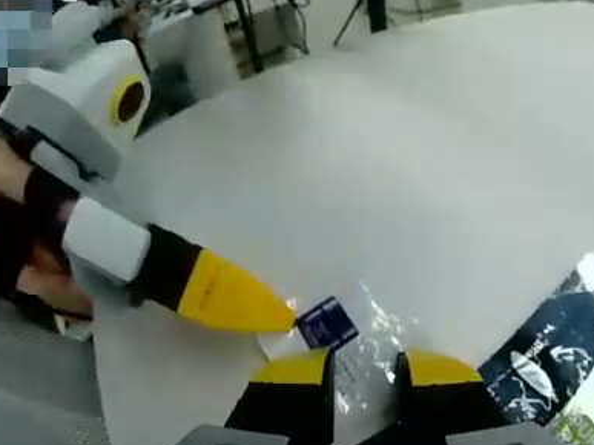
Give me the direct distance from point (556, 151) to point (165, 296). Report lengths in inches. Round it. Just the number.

9

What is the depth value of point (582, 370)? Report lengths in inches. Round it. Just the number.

3

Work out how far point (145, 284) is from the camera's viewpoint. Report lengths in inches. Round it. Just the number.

4

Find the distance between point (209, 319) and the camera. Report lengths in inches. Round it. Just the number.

5

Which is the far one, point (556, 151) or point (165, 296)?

point (556, 151)

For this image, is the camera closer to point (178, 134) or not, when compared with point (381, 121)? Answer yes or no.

no

